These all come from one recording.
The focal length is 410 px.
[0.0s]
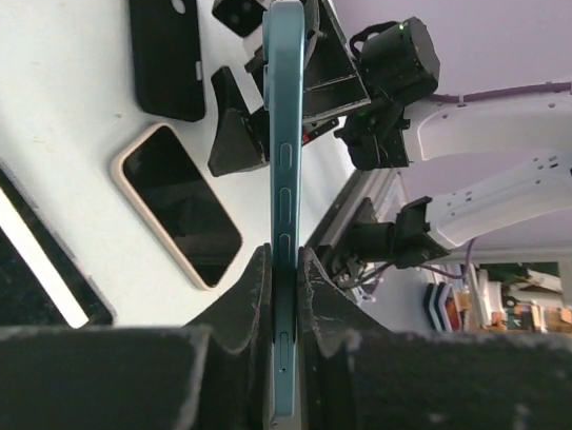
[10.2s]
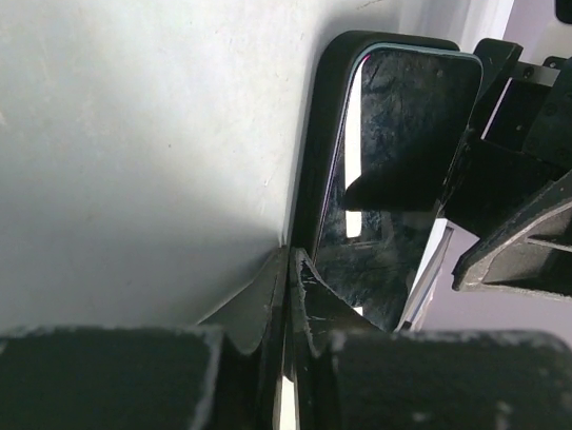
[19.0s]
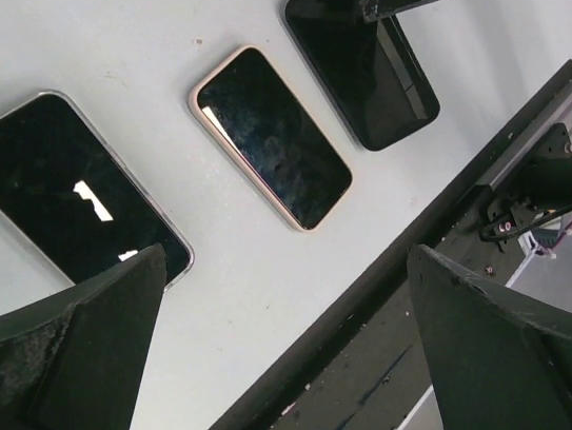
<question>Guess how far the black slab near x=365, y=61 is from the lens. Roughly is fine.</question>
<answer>37 cm from the camera.</answer>
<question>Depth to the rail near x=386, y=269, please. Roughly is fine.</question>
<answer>Close to 41 cm.</answer>
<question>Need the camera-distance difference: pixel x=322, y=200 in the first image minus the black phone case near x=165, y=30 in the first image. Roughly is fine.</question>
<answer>It's 23 cm farther away.</answer>
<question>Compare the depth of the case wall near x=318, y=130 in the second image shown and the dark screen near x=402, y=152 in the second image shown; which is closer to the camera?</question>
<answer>Looks like the case wall.</answer>
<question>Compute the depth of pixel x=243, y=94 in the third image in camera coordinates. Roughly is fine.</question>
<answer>Its depth is about 31 cm.</answer>
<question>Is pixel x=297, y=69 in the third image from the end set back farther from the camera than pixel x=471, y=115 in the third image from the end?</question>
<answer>no</answer>
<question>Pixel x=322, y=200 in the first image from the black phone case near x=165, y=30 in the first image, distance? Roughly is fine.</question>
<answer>roughly 32 cm</answer>
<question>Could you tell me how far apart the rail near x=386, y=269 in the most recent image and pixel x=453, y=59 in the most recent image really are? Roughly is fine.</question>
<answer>It comes to 24 cm.</answer>
